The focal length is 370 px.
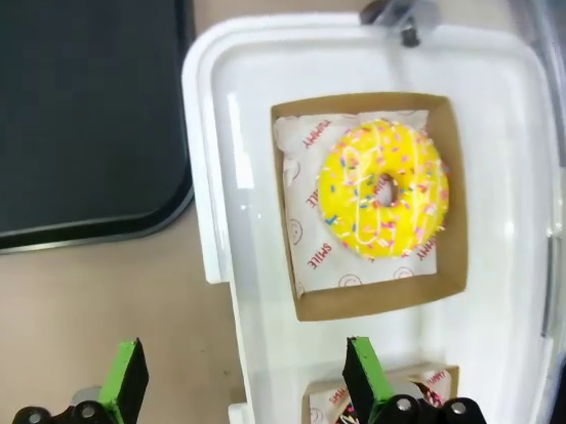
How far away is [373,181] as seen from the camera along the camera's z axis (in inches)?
9.21

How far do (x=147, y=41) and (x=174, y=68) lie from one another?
34 mm

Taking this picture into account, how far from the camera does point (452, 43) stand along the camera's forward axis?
25.8 cm

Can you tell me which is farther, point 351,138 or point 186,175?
point 186,175

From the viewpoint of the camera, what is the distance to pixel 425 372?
25.9 cm

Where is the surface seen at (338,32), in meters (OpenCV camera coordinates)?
(0.041, -0.130, 0.244)

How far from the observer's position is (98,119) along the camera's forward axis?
255 millimetres

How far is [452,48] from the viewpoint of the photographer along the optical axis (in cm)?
26.5

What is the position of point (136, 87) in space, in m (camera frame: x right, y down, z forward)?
(-0.110, -0.096, 0.256)

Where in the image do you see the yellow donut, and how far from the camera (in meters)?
[385, 203], 0.255 meters

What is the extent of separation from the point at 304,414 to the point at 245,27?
0.292m

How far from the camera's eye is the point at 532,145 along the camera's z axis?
28.1 centimetres

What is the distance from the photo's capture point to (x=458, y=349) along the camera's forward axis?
28.6 centimetres

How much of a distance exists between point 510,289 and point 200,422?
0.983ft

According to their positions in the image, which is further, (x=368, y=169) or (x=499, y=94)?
(x=499, y=94)

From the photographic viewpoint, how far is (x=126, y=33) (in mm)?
252

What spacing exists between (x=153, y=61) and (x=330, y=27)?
0.442ft
